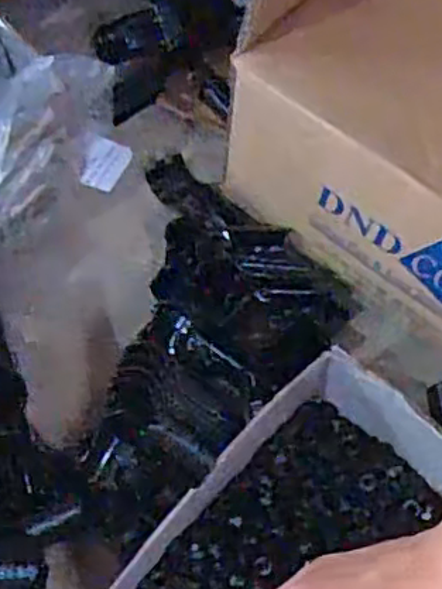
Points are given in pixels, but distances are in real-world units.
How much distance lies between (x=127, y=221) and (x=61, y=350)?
0.109 m

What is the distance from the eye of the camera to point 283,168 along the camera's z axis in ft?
1.652

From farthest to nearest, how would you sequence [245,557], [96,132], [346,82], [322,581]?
[96,132] → [346,82] → [245,557] → [322,581]

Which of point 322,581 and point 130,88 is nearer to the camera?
point 322,581

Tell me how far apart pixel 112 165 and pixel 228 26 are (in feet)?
0.514

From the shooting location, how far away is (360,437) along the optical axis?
484mm

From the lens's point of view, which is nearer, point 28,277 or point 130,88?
point 28,277

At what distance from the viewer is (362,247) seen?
0.503 meters

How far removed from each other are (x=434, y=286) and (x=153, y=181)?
22.9cm

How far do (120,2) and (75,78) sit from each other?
178 millimetres

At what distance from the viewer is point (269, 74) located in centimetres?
46.8

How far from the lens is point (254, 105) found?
19.00 inches

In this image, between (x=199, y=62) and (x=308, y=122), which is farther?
(x=199, y=62)

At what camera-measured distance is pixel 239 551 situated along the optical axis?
0.445 meters

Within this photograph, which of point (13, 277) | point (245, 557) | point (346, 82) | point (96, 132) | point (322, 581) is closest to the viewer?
point (322, 581)

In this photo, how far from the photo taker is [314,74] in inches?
19.01

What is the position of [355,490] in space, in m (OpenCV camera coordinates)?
(0.079, 0.117, 0.471)

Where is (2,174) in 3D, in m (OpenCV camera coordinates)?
(-0.138, -0.074, 0.511)

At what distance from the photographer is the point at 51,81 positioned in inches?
20.98

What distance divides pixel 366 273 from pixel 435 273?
0.053m

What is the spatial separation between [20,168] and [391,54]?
0.237 metres

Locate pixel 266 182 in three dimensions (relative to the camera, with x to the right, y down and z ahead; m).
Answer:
(0.028, -0.070, 0.523)

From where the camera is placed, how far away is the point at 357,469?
1.562 ft
